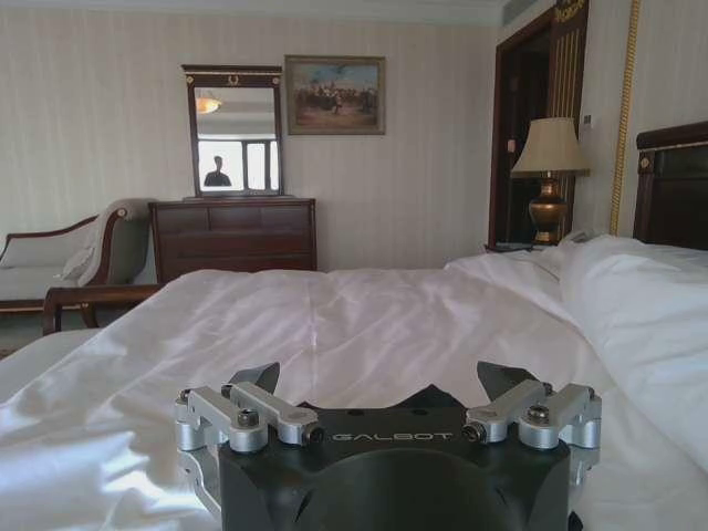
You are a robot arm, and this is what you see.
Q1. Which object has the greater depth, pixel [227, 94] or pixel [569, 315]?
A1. pixel [227, 94]

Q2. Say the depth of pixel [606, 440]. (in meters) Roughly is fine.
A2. 0.6

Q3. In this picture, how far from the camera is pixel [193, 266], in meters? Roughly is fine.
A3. 3.1

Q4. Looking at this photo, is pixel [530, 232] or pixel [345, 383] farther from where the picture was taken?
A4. pixel [530, 232]

